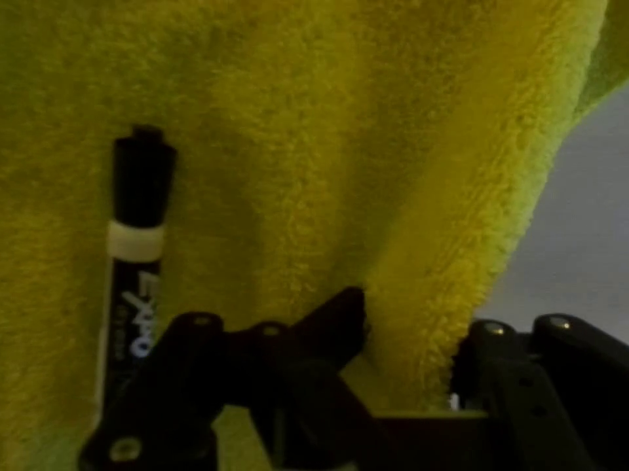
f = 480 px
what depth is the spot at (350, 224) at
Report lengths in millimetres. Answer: approx. 153 millimeters
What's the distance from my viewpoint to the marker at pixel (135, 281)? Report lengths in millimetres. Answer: approx. 143 millimeters
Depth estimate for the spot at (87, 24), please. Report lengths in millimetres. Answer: approx. 123 millimeters
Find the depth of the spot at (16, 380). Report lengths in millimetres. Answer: approx. 152 millimeters
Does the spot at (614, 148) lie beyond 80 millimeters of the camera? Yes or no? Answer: yes
